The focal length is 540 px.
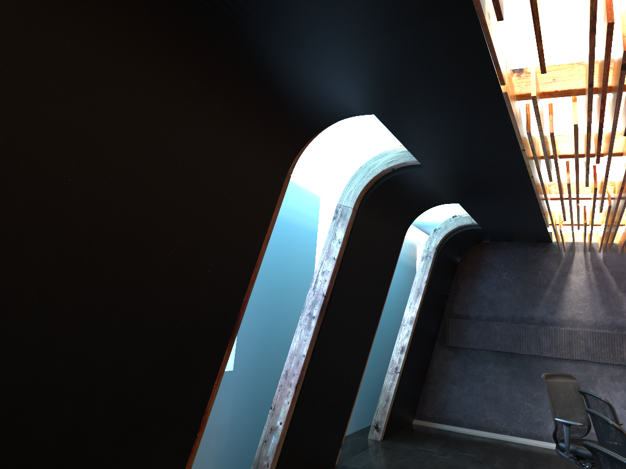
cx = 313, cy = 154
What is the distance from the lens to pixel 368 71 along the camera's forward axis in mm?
3103

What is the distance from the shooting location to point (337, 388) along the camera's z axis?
5649 millimetres

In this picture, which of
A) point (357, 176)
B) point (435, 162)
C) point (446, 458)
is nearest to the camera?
point (435, 162)

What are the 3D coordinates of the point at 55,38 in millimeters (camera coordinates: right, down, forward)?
(-1049, -470, 2183)

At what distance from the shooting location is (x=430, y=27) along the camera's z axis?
2.58m

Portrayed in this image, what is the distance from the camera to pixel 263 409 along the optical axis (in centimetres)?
571

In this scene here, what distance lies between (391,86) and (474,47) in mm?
655

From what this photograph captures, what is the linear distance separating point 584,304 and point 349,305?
4.89 m

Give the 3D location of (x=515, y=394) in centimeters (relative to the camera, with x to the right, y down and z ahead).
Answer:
(318, 377, 840)

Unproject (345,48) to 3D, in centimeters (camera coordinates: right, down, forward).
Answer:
(17, -56, 286)

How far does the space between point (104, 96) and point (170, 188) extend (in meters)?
0.68

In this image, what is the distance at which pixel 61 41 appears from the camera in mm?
2205

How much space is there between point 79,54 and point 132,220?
2.93ft

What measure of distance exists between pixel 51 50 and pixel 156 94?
1.97ft

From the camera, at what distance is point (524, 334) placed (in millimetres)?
8571

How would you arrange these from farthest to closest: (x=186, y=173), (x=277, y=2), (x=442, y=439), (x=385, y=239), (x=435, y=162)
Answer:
(x=442, y=439) > (x=385, y=239) > (x=435, y=162) > (x=186, y=173) > (x=277, y=2)

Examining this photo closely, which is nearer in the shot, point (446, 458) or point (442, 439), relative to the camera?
point (446, 458)

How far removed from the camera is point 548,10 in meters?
3.27

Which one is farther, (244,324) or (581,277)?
(581,277)

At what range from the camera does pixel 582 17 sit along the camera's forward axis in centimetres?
331

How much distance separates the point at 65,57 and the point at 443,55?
6.01 ft

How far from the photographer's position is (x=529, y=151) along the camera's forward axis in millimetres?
4255
